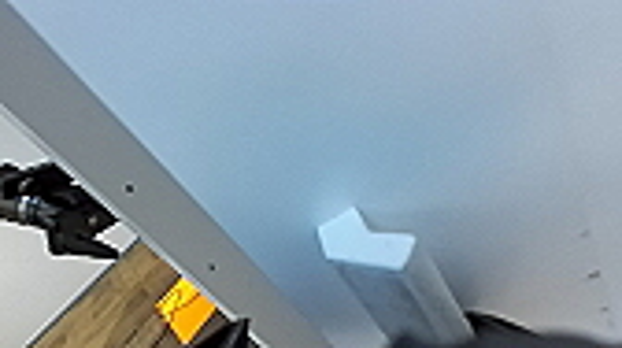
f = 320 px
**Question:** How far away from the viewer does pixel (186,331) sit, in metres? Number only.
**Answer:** 1.788

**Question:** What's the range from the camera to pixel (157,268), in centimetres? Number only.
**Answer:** 249.3

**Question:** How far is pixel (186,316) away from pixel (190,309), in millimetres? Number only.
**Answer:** 48

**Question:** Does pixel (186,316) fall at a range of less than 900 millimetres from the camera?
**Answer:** no

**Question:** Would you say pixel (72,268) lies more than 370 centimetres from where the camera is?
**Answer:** no

